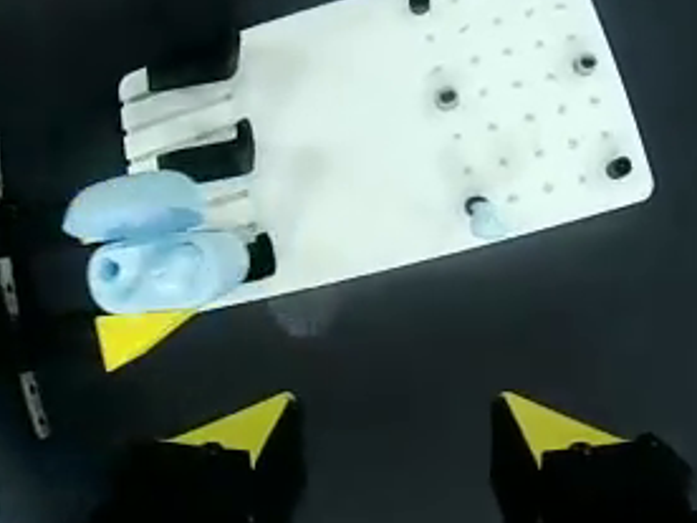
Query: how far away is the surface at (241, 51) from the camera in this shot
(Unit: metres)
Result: Maybe 0.298 m.
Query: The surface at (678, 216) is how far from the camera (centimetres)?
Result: It's roughly 25.3 cm from the lens.
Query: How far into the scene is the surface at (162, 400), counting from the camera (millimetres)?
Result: Depth: 318 mm.
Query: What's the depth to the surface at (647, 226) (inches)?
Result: About 10.1 in from the camera.
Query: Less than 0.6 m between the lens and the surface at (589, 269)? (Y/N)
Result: Y
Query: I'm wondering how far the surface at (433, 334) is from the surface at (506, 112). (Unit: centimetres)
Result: About 12.6 cm apart.
